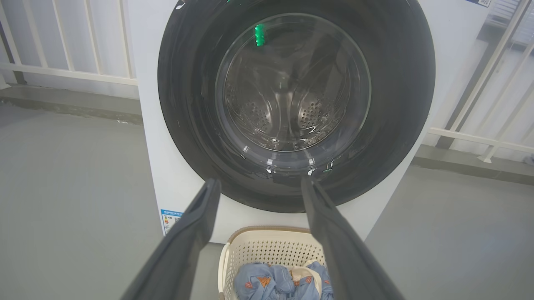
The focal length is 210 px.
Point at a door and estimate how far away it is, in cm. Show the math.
Position in the image: (401, 83)
Edge pixels: (161, 106), (429, 106)
Span in the image = 429 - 161 = 268 px
True span: about 45.8 cm
Depth = focal length * true span / span in the image = 210 * 45.8 / 268 = 35.9 cm
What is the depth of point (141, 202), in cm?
70.7
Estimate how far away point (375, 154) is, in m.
0.393
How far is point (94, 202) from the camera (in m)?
0.676
